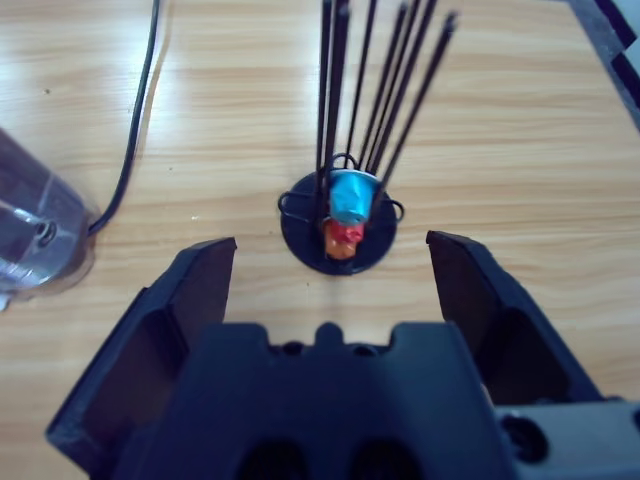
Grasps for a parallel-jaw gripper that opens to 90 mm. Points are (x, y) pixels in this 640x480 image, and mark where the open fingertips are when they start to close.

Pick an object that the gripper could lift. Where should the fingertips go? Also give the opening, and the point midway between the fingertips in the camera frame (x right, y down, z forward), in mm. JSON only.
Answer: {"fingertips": [[302, 87], [360, 101]], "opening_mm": 30, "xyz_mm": [2, -78, 146]}

